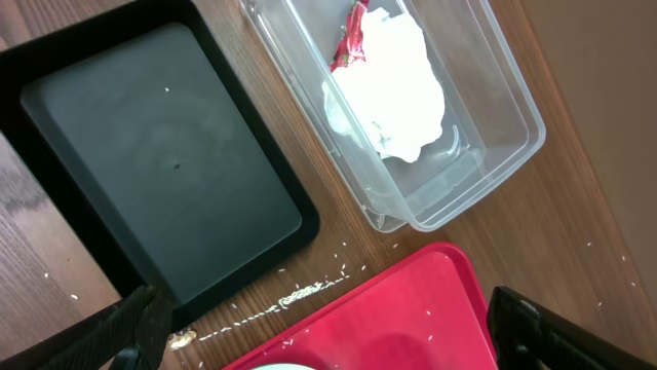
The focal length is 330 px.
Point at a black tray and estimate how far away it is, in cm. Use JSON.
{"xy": [106, 82], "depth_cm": 31.4}
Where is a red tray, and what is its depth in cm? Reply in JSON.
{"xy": [404, 323], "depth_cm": 40.4}
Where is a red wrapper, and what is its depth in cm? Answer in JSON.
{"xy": [350, 52], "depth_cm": 36.1}
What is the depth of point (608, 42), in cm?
51.5
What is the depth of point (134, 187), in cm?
32.1
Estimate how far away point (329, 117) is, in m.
0.36
